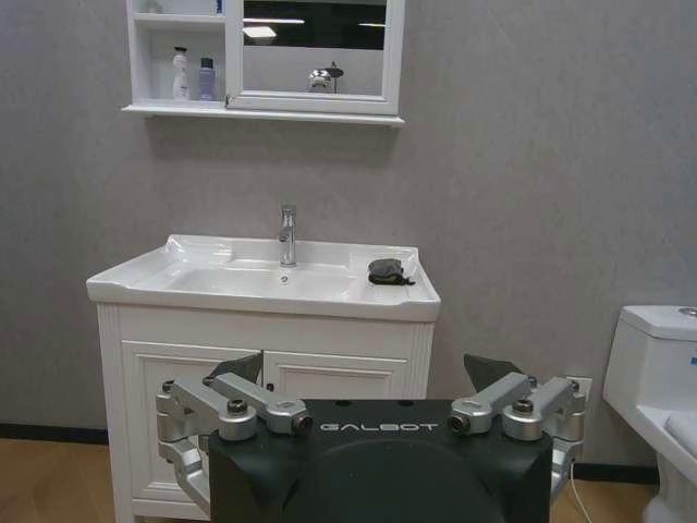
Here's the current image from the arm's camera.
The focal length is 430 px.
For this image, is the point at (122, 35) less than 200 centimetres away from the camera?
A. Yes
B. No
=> A.
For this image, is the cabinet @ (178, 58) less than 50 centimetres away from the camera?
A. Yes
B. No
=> B.
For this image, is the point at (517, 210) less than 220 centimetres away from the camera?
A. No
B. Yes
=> B.
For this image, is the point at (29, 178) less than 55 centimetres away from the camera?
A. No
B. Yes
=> A.
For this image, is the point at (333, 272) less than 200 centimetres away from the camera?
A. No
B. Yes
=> B.
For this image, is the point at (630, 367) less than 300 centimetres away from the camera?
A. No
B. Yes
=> B.
